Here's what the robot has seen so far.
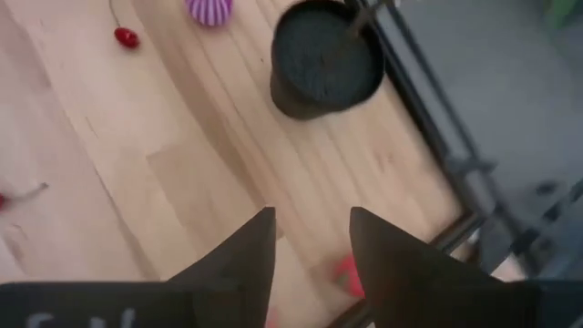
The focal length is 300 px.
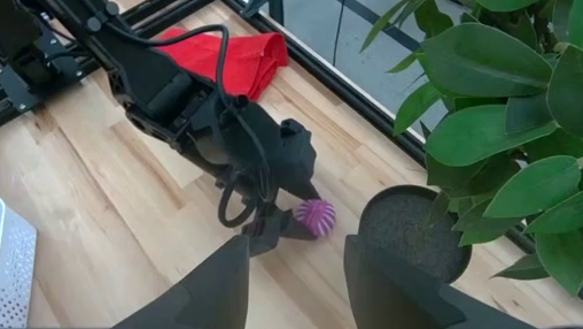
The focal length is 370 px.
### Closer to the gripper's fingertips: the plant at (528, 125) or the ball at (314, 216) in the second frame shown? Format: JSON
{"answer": "plant"}

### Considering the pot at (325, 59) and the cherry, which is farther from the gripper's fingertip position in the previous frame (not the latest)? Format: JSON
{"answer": "cherry"}

